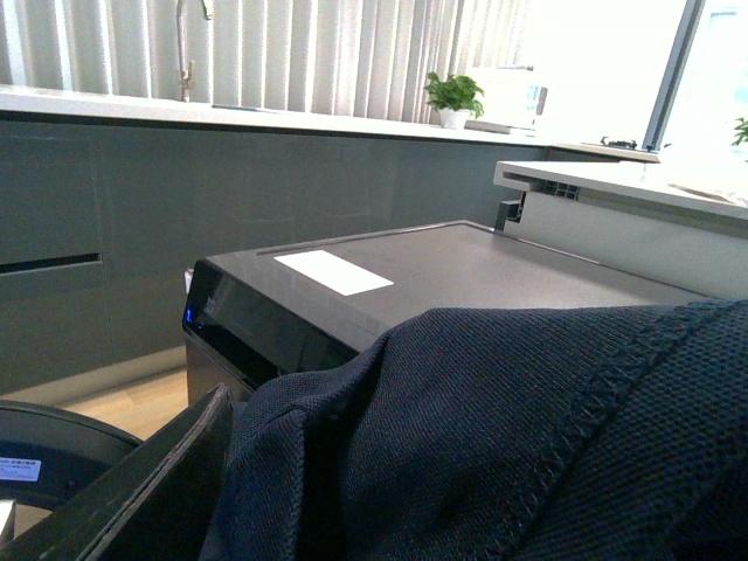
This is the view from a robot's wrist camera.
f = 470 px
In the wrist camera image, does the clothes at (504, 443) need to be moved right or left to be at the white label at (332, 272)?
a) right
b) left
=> b
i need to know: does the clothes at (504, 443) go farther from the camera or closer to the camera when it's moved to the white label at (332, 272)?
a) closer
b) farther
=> b
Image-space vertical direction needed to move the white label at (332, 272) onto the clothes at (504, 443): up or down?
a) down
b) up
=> a
